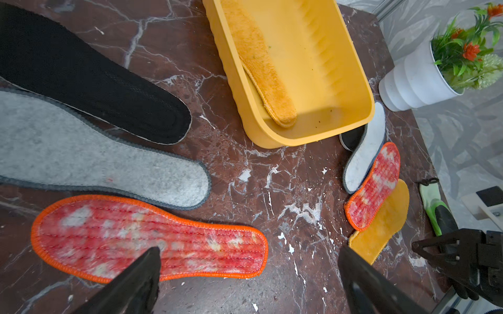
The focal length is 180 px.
How far is it, along the gripper's heading, from the fingertips to the grey felt insole near (95, 152)? No need to be exact.
Answer: 4 inches
Determine whether the black insole near (95, 82) is within 19 inches of the end-effector fingertips. (yes/no)
Answer: Yes
lateral/vertical alignment correction for the grey felt insole near (95, 152)
No need to be exact.
Answer: Left: 7 inches and up: 0 inches
Work out how far left or right the red-orange insole near (136, 239) is from the claw. No need to be exact.
Answer: Left: 5 inches
